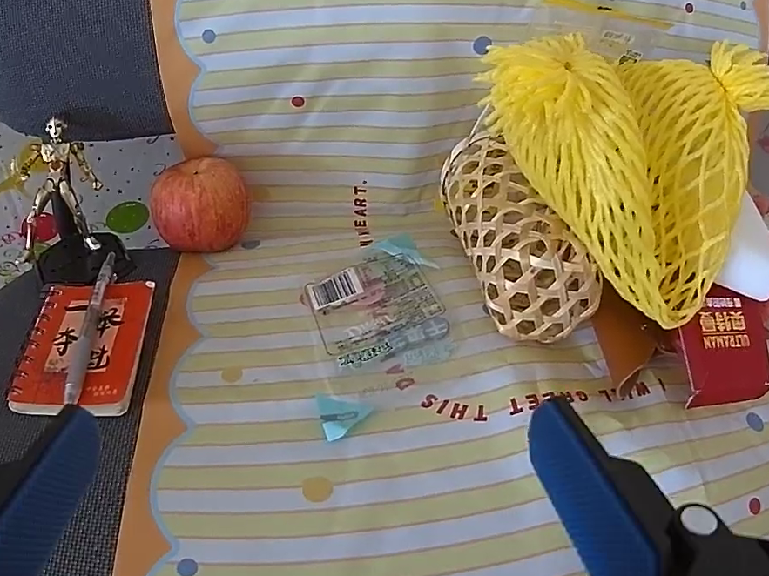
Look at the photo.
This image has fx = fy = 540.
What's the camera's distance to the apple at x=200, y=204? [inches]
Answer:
It's roughly 14.5 in from the lens.
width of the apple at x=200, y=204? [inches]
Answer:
I'd estimate 2.9 in.
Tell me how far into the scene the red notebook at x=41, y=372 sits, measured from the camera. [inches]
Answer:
The red notebook at x=41, y=372 sits about 11.3 in away.
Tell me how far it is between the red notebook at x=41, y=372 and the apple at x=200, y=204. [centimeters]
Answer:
About 15.9 cm apart.
